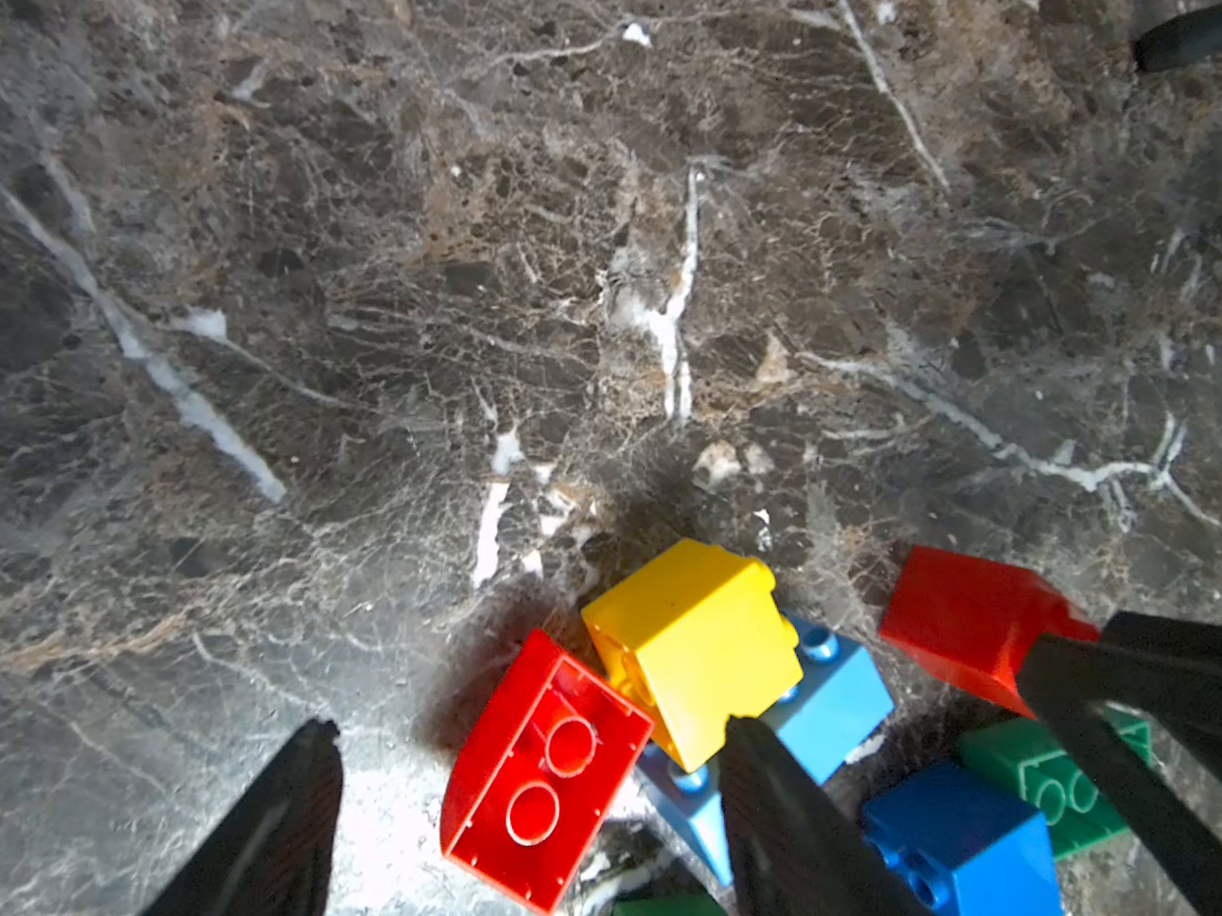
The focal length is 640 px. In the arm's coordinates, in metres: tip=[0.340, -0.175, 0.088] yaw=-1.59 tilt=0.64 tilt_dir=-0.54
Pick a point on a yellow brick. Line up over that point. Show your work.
Yellow brick: pixel (691, 632)
Where the gripper would land: (424, 618)
Offset right in the image ≈ 0.057 m
Offset up in the image ≈ 0.000 m
Image right, in the arm's axes = (cos(yaw), sin(yaw)) = (cos(-1.59), sin(-1.59)) = (-0.019, -1.000)
Image up, in the arm's axes = (-sin(yaw), cos(yaw)) = (1.000, -0.019)
Move = offset right × image right + offset up × image up = 0.057 × (-0.019, -1.000) + 0.000 × (1.000, -0.019) = (-0.001, -0.057) m
New position = tip + move = (0.340, -0.175) + (-0.001, -0.057) = (0.339, -0.232) m
Length of the move = √((-0.001)² + (-0.057)²) = 0.057 m
Lined up before the move (within 0.02 m)? 0.057 ≥ 0.02, so no
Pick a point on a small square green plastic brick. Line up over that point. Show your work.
Small square green plastic brick: pixel (1013, 750)
Where the gripper would land: (424, 618)
Offset right in the image ≈ 0.186 m
Offset up in the image ≈ -0.051 m
Image right, in the arm's axes = (cos(yaw), sin(yaw)) = (cos(-1.59), sin(-1.59)) = (-0.019, -1.000)
Image up, in the arm's axes = (-sin(yaw), cos(yaw)) = (1.000, -0.019)
Move = offset right × image right + offset up × image up = 0.186 × (-0.019, -1.000) + (-0.051) × (1.000, -0.019) = (-0.055, -0.185) m
New position = tip + move = (0.340, -0.175) + (-0.055, -0.185) = (0.285, -0.360) m
Length of the move = √((-0.055)² + (-0.185)²) = 0.193 m
Lined up before the move (within 0.02 m)? 0.193 ≥ 0.02, so no
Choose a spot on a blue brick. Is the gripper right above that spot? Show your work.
Blue brick: pixel (956, 834)
Where the gripper would land: (424, 618)
Offset right in the image ≈ 0.152 m
Offset up in the image ≈ -0.066 m
Image right, in the arm's axes = (cos(yaw), sin(yaw)) = (cos(-1.59), sin(-1.59)) = (-0.019, -1.000)
Image up, in the arm's axes = (-sin(yaw), cos(yaw)) = (1.000, -0.019)
Move = offset right × image right + offset up × image up = 0.152 × (-0.019, -1.000) + (-0.066) × (1.000, -0.019) = (-0.069, -0.151) m
New position = tip + move = (0.340, -0.175) + (-0.069, -0.151) = (0.271, -0.326) m
Length of the move = √((-0.069)² + (-0.151)²) = 0.166 m
Lined up (within 0.02 m)? 0.166 ≥ 0.02, so no
